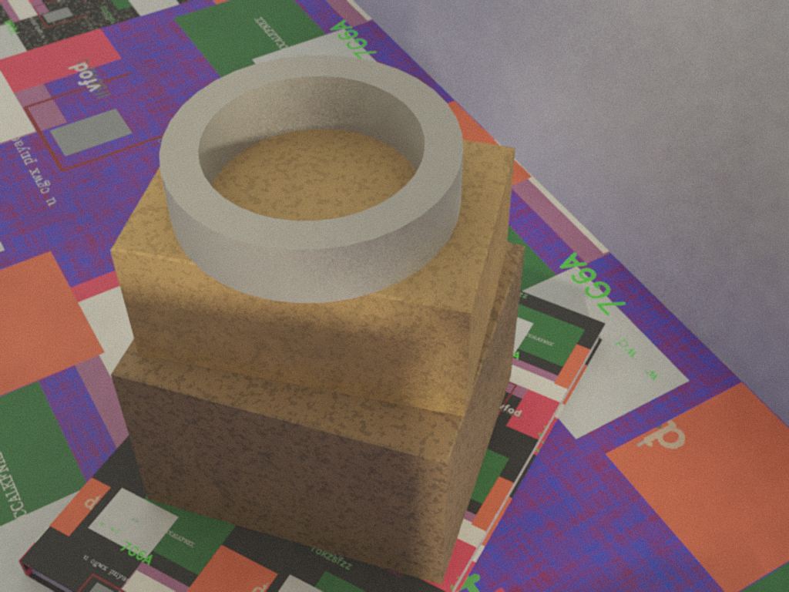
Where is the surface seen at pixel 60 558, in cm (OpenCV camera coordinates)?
(-13.6, 10.7, 45.8)

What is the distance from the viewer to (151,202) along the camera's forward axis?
1.297 ft

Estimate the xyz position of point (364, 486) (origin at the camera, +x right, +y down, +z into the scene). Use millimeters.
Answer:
(-11, 70, 414)

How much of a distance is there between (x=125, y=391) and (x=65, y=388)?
0.128 metres

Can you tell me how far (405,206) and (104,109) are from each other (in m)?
0.380

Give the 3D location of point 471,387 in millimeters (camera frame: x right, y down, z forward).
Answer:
(27, 33, 405)

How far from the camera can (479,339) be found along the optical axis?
15.96 inches

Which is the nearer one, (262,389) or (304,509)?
(262,389)

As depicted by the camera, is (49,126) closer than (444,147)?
No

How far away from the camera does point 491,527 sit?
0.480 m

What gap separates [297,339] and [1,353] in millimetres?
225

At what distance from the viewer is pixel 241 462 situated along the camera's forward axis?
43.1cm

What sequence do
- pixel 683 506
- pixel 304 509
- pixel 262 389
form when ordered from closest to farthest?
pixel 262 389 → pixel 304 509 → pixel 683 506

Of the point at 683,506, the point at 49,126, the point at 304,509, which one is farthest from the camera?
the point at 49,126

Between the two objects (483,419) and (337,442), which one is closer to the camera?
(337,442)

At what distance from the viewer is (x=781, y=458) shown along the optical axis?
505 millimetres

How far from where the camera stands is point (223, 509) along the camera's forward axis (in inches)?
18.16

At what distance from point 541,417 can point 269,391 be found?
149mm

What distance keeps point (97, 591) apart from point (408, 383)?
0.526 ft

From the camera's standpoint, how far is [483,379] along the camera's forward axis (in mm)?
429

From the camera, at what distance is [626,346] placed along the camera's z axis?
21.66 inches

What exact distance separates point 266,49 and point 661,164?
0.301 metres

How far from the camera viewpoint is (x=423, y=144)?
1.265 feet
